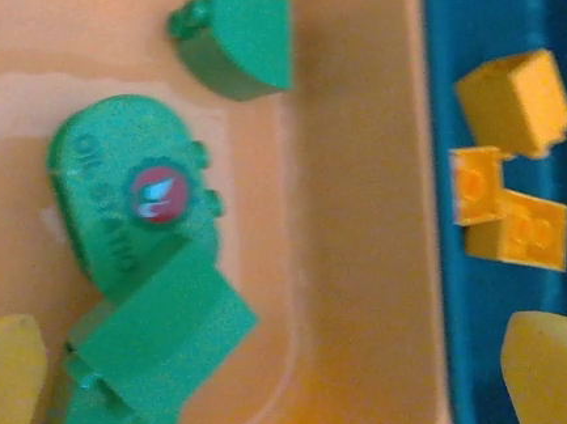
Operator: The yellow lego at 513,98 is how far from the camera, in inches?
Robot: It's 8.9 in away.
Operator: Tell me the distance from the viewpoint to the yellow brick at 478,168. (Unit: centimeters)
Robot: 22.2 cm.
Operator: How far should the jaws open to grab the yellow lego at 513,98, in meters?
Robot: Probably around 0.045 m.
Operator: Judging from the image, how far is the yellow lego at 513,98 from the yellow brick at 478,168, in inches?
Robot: Around 1.4 in.
